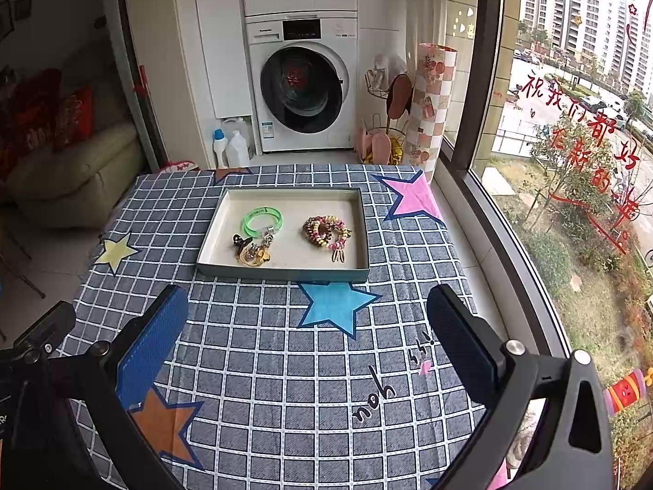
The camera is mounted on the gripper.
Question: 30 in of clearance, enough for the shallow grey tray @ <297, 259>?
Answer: Yes

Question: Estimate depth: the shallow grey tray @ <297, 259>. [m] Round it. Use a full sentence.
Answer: From the viewpoint of this photo, the shallow grey tray @ <297, 259> is 0.49 m away.

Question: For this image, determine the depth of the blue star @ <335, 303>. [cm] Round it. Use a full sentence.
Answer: In camera coordinates, the blue star @ <335, 303> has a depth of 43 cm.

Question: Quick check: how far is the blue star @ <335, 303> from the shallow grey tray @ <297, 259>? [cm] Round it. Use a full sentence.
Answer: The distance separating the blue star @ <335, 303> and the shallow grey tray @ <297, 259> is roughly 11 cm.

